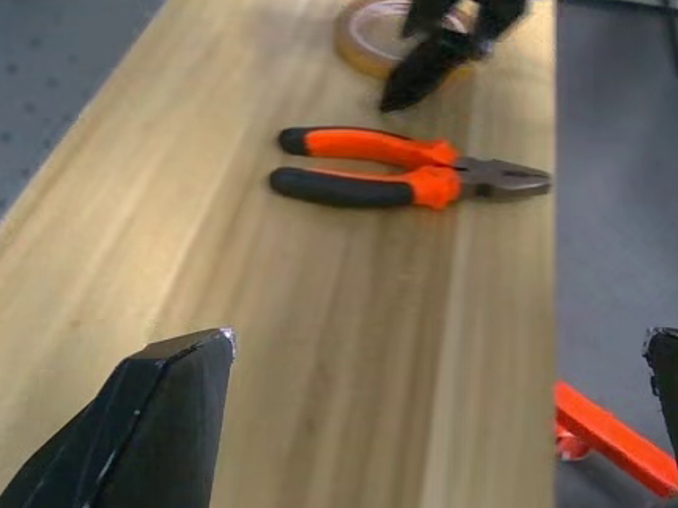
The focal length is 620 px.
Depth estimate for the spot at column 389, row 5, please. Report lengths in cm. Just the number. 49.1
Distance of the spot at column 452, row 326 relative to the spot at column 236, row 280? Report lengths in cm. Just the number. 11.7
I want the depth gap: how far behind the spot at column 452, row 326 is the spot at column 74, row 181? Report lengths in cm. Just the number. 6.4
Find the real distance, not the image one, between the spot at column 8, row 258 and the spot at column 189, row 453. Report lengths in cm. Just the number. 31.1
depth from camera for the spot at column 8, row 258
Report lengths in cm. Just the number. 34.7
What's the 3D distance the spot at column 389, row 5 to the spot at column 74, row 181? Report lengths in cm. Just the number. 26.9
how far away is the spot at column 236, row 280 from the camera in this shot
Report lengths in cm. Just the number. 33.9
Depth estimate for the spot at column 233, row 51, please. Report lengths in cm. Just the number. 47.3
